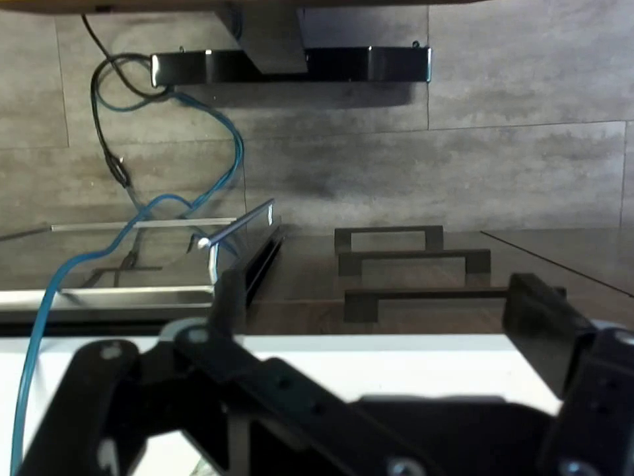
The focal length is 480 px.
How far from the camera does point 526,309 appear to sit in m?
0.15

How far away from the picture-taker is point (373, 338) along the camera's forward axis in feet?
1.37

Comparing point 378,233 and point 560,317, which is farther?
point 378,233

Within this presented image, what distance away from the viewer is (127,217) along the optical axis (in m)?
1.25

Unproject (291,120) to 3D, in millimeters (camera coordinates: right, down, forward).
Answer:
(-66, -296, 1220)

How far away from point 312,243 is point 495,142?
0.53 metres

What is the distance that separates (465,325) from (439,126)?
0.87 m

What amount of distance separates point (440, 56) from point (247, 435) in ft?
4.07

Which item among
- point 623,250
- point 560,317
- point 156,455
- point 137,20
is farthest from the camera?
point 137,20

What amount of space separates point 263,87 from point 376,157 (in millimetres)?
331

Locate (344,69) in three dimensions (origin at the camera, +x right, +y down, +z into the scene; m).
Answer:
(0.058, -0.367, 1.067)

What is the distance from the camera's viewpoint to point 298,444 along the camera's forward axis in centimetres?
7.9

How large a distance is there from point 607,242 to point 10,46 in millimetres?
1462

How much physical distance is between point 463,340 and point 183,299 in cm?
24.7

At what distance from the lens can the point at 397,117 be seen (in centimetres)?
122.0

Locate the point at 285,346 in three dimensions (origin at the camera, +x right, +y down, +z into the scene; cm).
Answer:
(-2.7, 9.1, 40.9)

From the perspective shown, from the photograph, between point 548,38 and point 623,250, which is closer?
point 623,250

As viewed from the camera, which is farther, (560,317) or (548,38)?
(548,38)

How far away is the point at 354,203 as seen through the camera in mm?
1250

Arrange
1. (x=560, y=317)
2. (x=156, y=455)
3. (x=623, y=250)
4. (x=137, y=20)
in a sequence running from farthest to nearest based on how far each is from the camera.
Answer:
(x=137, y=20)
(x=623, y=250)
(x=156, y=455)
(x=560, y=317)

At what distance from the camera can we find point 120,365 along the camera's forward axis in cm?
10.0

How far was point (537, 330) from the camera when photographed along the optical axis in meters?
0.14

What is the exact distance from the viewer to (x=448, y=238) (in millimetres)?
1122
